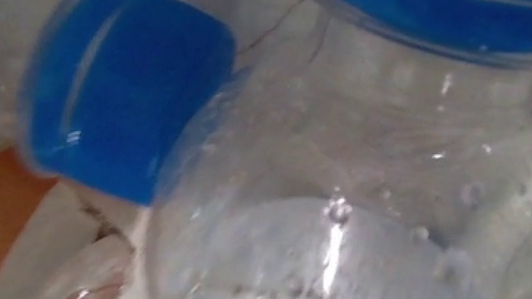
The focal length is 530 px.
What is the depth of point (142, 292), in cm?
16.9
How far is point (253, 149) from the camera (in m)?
0.067
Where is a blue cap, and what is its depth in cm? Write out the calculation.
Position in the image: (130, 60)
Endpoints: (37, 46), (184, 125)
Size in the image = √((184 - 37)² + (125 - 46)²) = 167 px
Real size ≈ 2.0 cm
Depth = focal length · real size / size in the image = 530 · 2.0 / 167 = 6.3 cm
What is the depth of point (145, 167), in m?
0.070
